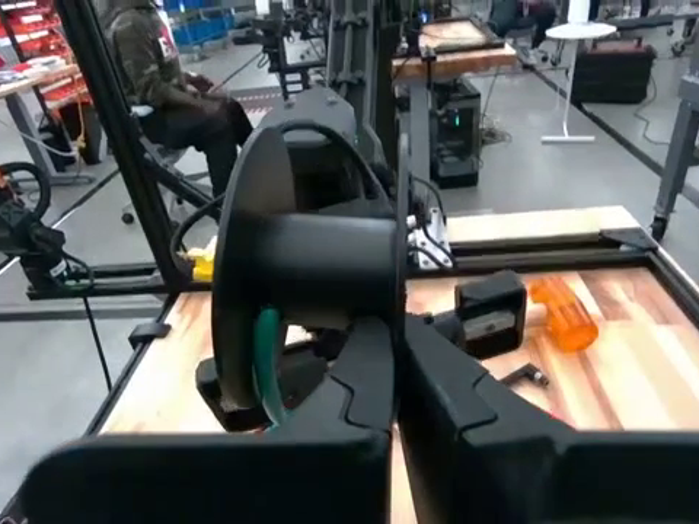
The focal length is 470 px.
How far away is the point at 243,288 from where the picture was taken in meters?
0.112

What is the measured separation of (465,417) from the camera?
0.062 meters

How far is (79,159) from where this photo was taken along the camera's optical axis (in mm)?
3623

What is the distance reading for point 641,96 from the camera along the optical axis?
11.619 feet

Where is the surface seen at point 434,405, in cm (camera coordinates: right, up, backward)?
(1.2, -2.1, -6.9)

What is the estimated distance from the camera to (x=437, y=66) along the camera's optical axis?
1981mm

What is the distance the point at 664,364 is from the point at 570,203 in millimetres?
2087

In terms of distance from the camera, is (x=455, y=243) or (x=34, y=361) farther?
(x=34, y=361)

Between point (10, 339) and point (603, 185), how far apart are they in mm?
3004

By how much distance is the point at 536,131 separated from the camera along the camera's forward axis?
3.341 meters

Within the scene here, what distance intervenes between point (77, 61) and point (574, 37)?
9.505 feet

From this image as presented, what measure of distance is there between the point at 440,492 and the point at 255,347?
2.38 inches

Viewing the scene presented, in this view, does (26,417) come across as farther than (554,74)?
No

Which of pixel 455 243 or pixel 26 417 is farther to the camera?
pixel 26 417

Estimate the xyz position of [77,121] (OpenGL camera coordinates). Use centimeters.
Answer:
(-206.4, 106.8, -351.9)

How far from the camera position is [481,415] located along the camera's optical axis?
0.205 feet

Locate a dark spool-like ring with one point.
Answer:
(306, 255)

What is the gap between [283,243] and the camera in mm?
115
